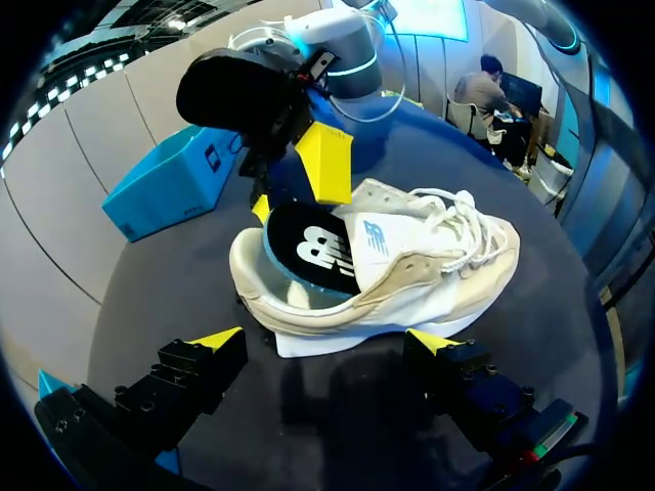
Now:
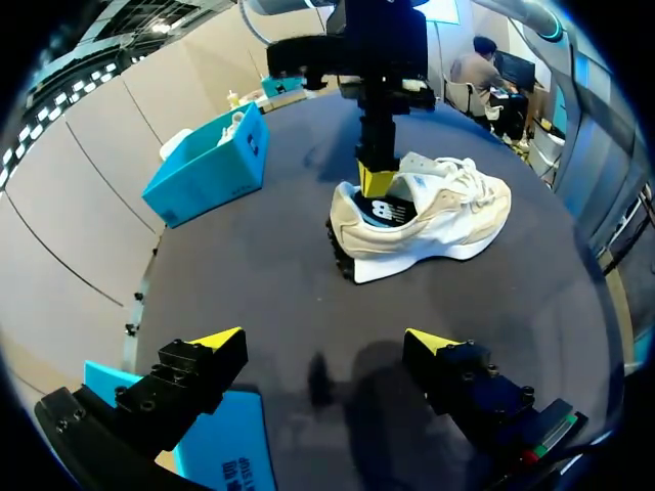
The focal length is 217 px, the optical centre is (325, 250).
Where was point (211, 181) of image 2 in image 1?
[163, 198]
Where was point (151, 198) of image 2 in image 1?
[110, 209]
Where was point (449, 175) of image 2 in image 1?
[432, 217]
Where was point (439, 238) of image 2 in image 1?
[398, 322]
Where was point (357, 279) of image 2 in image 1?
[281, 354]
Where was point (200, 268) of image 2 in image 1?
[142, 295]
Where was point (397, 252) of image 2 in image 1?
[330, 334]
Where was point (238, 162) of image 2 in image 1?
[189, 179]
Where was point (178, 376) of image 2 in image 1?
on the gripper
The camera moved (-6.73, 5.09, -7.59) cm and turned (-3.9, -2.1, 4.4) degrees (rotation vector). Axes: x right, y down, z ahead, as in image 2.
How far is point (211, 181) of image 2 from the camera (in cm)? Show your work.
In image 1: (163, 198)
Lens distortion: too large to triangulate
Depth: about 41.8 cm
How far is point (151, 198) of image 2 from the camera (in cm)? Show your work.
In image 1: (110, 209)
Lens distortion: too large to triangulate
Depth: about 40.0 cm
